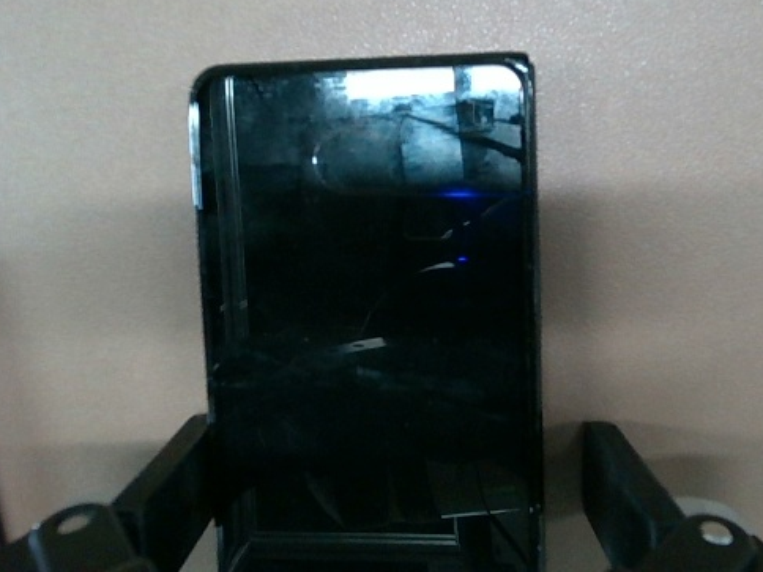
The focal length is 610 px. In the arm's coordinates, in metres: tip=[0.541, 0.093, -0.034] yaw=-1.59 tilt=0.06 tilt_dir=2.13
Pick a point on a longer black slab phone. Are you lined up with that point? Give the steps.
Longer black slab phone: pixel (364, 186)
Spot straight below the gripper: (406, 431)
Error right in the picture ≈ -0.002 m
Error up in the picture ≈ 0.070 m
Picture right, in the arm's axes = (cos(yaw), sin(yaw)) = (cos(-1.59), sin(-1.59)) = (-0.019, -1.000)
Picture up, in the arm's axes = (-sin(yaw), cos(yaw)) = (1.000, -0.019)
Move = error right × picture right + error up × picture up = -0.002 × (-0.019, -1.000) + 0.070 × (1.000, -0.019) = (0.070, 0.001) m
Target = tip + move = (0.541, 0.093) + (0.070, 0.001) = (0.611, 0.094) m
Distance to move = √(0.070² + 0.001²) = 0.070 m
Lined up (within 0.02 m)? 0.070 ≥ 0.02, so no
